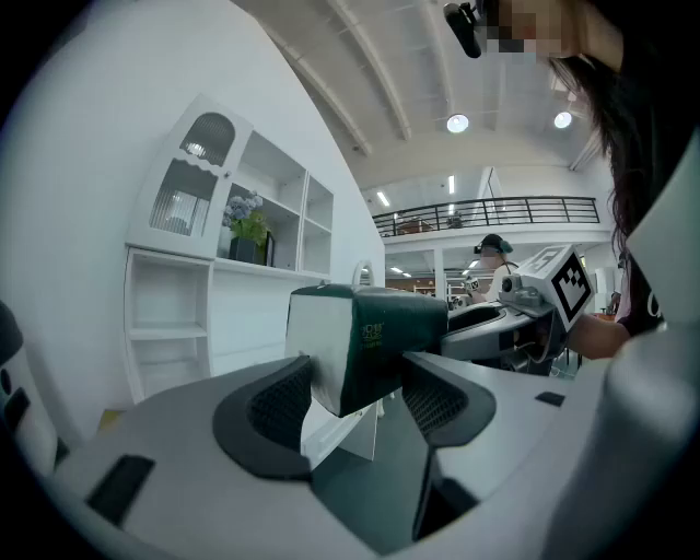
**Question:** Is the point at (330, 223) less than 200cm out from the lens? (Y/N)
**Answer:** Y

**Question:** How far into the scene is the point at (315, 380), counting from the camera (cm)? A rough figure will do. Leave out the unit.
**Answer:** 9

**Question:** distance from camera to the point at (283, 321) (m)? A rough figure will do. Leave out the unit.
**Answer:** 1.02

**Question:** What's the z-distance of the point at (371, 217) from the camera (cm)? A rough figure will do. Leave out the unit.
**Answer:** 254

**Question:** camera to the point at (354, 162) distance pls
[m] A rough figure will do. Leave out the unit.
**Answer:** 5.26

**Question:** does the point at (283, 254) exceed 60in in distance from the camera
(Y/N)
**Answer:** N

